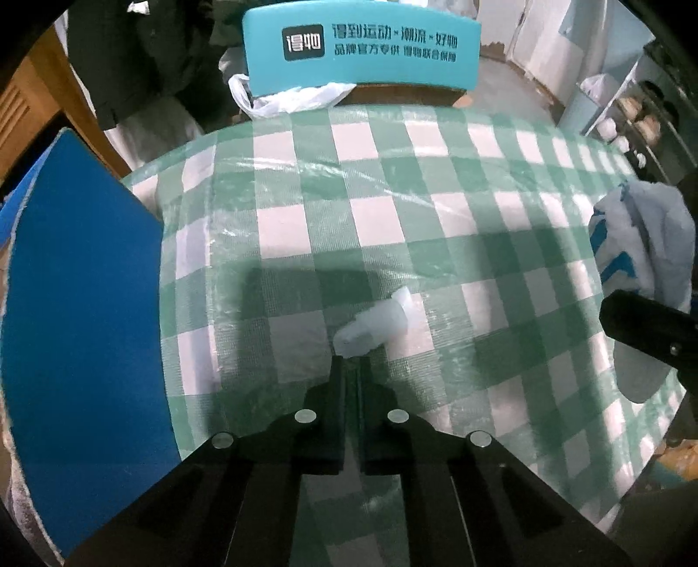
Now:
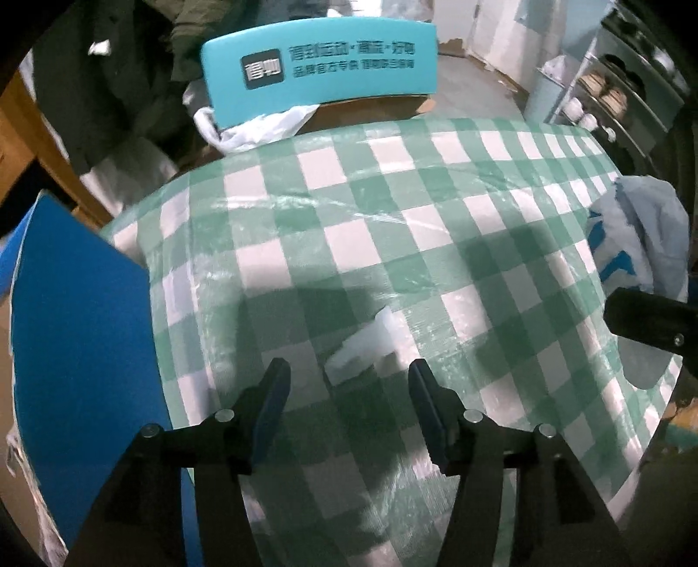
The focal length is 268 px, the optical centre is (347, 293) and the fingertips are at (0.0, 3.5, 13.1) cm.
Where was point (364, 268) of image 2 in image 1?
[387, 244]
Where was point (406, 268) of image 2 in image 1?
[429, 252]
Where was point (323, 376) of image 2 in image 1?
[331, 349]
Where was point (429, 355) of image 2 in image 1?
[442, 343]
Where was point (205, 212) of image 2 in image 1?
[230, 169]
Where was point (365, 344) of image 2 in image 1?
[379, 321]
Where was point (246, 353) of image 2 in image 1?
[253, 316]
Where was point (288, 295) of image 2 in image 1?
[305, 261]
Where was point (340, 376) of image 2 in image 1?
[348, 352]
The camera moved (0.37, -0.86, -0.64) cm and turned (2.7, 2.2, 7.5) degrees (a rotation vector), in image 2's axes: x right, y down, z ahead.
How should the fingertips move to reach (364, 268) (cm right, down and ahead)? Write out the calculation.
Match in image 1: (387, 244)
Lens distortion: small
Without the rotation = (387, 244) rotated by (-2.7, -2.2, -7.5) degrees = (370, 253)
Shift in y = 253 - 268 = -15 px
Pixels from centre = 253 - 293 = -40 px
Depth = (focal length * move down - pixels from centre * move ahead) / shift = (268 * (-0.86) - (-40) * (-0.64)) / (-15) = (-230.48 - 25.6) / (-15) = -256.08 / (-15) = 17.1 cm
Right of the camera = (x - centre x) * depth / focal length = (364 - 347) * 17.1 / 268 = 1.1 cm
Down from the camera = (y - centre y) * depth / focal length = (268 - 293) * 17.1 / 268 = -1.6 cm
Offset = (right, down, depth) - fingertips = (1.1, -1.6, 17.1) - (0.0, 3.5, 13.1) = (1.1, -5.1, 4.0) cm
Between the fingers? no
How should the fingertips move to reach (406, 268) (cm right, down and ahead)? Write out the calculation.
Match in image 1: (429, 252)
Lens distortion: too large to triangulate
Estimated depth ~ 17.4 cm
Right of the camera = (x - centre x) * depth / focal length = (406 - 347) * 17.4 / 268 = 3.8 cm
Down from the camera = (y - centre y) * depth / focal length = (268 - 293) * 17.4 / 268 = -1.6 cm
Offset = (right, down, depth) - fingertips = (3.8, -1.6, 17.4) - (0.0, 3.5, 13.1) = (3.8, -5.1, 4.3) cm
Between the fingers? no
